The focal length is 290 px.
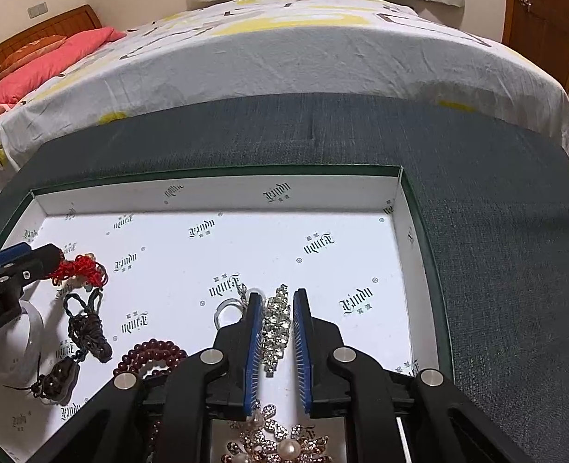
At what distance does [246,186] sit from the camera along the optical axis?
17.7 cm

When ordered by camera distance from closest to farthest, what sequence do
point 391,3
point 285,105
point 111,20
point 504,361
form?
point 504,361
point 285,105
point 391,3
point 111,20

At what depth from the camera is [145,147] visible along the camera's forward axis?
305mm

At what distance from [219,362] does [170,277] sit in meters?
0.103

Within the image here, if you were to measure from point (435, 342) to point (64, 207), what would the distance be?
298 millimetres

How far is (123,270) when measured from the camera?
16.8cm

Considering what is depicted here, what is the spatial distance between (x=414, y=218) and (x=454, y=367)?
0.262 ft

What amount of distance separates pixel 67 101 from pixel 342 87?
0.544m

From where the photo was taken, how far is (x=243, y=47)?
1.118ft

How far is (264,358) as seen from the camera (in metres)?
0.126

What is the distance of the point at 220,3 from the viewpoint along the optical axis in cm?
128.7

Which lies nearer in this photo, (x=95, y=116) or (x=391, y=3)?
(x=95, y=116)

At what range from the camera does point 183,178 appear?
177 millimetres

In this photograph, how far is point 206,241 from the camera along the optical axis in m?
0.177

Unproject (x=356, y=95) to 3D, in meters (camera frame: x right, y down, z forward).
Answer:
(0.097, -0.181, 0.340)

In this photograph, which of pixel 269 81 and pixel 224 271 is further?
pixel 269 81

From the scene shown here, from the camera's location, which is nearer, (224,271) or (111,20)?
(224,271)

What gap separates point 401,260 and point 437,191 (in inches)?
3.17

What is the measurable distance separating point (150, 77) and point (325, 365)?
0.482m

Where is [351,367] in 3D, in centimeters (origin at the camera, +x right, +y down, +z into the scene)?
(1.8, 3.7, 7.0)

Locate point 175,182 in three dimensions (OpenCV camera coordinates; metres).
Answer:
(-0.073, -0.033, 0.180)

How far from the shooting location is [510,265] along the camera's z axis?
141 millimetres

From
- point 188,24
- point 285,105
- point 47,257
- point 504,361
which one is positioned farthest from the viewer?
point 188,24
